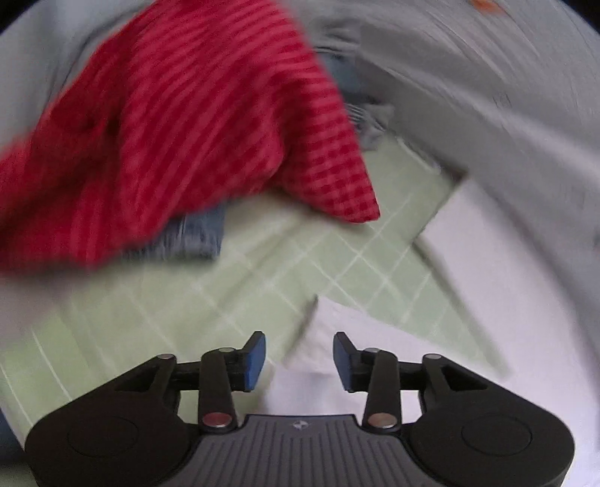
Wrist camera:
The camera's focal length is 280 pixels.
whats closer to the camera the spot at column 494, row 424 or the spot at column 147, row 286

the spot at column 494, row 424

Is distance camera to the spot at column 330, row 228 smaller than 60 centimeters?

yes

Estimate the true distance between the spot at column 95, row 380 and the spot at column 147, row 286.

8.5 centimeters

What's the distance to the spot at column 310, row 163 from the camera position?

23.7 centimeters

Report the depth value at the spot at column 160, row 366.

8.5 centimeters

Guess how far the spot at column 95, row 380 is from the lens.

15.0 centimeters

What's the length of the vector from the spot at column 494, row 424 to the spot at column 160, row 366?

10.3 centimeters

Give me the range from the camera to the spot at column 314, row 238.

26.9 centimeters

